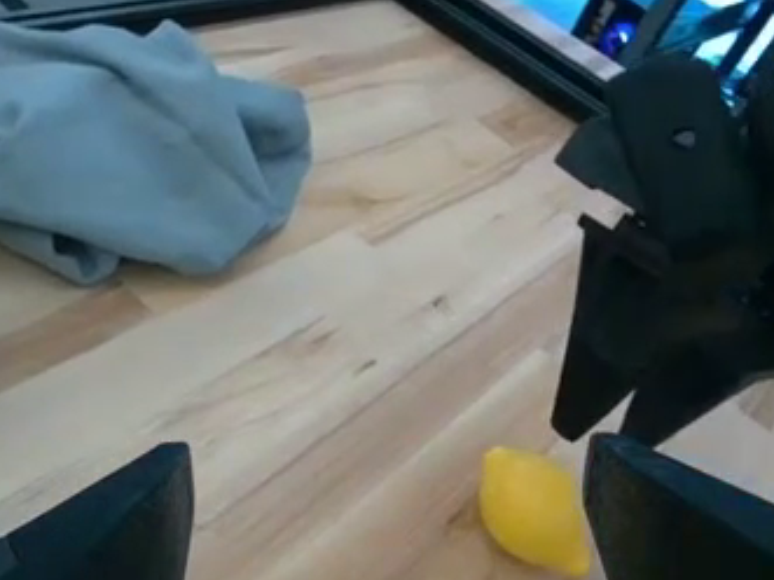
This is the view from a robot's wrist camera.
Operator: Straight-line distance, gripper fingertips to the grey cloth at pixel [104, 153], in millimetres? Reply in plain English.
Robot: 299 millimetres away.
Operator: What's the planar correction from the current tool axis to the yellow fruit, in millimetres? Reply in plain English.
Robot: It needs 80 millimetres to the right and 115 millimetres down.
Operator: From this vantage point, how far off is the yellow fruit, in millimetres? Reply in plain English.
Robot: Looks like 325 millimetres.
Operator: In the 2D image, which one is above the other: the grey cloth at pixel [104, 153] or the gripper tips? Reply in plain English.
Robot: In the 2D image, the grey cloth at pixel [104, 153] is above the gripper tips.
